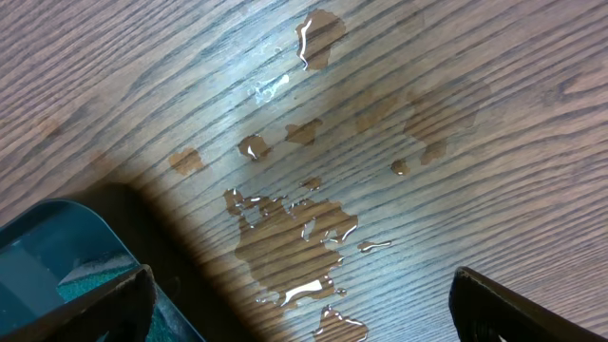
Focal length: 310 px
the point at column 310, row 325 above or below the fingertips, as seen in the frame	below
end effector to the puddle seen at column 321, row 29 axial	107 mm
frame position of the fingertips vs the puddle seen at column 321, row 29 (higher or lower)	lower
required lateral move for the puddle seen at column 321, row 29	right
